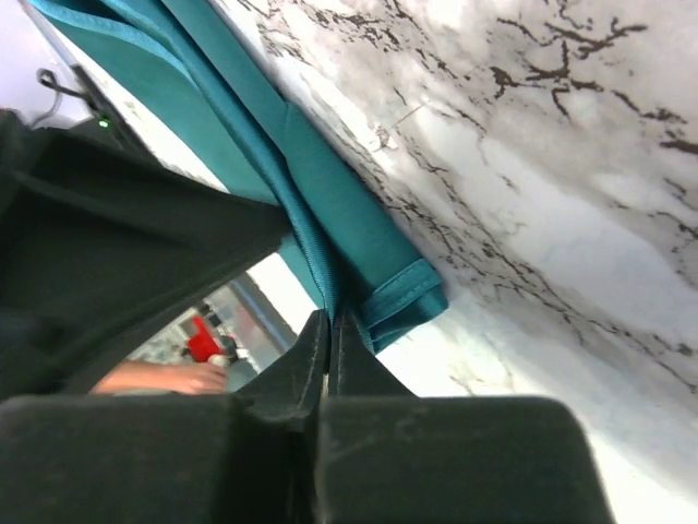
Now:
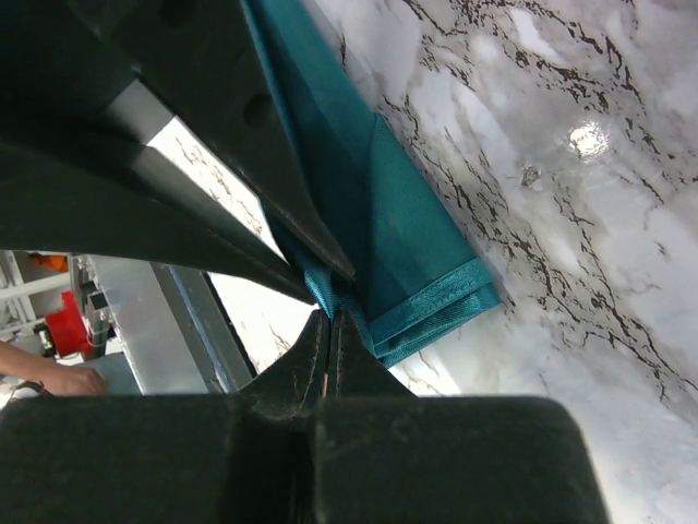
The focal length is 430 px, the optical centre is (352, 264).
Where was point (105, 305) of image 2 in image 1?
[219, 322]
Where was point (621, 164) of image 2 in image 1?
[436, 100]
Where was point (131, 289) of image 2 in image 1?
[227, 306]
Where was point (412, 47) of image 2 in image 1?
[257, 39]
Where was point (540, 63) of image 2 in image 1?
[335, 18]
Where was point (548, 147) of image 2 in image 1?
[380, 101]
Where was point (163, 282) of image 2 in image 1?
[237, 296]
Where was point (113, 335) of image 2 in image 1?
[237, 346]
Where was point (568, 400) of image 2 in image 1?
[515, 357]
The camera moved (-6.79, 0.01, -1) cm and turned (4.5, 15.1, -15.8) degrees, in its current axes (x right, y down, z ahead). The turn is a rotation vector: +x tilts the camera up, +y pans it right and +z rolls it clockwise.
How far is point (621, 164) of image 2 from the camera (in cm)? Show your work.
Match in image 1: (436, 100)
Lens distortion: small
With the camera's turn undone = (436, 100) rotated by (-4.5, -15.1, 15.8) degrees = (357, 154)
Disparity in x = 357 - 621 = -264 px
Pixels from centre = 357 - 352 = 5 px
Depth = (focal length * move right - pixels from centre * move ahead) / disparity = (430 * (-6.79) - 5 * (-1)) / (-264) = (-2919.7 - (-5)) / (-264) = -2914.7 / (-264) = 11.0 cm
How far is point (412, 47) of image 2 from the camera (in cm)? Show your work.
Match in image 1: (257, 39)
Lens distortion: small
With the camera's turn undone = (257, 39) rotated by (-4.5, -15.1, 15.8) degrees = (202, 31)
Disparity in x = 202 - 412 = -210 px
Pixels from centre = 202 - 352 = -150 px
Depth = (focal length * move right - pixels from centre * move ahead) / disparity = (430 * (-6.79) - (-150) * (-1)) / (-210) = (-2919.7 - 150) / (-210) = -3069.7 / (-210) = 14.6 cm
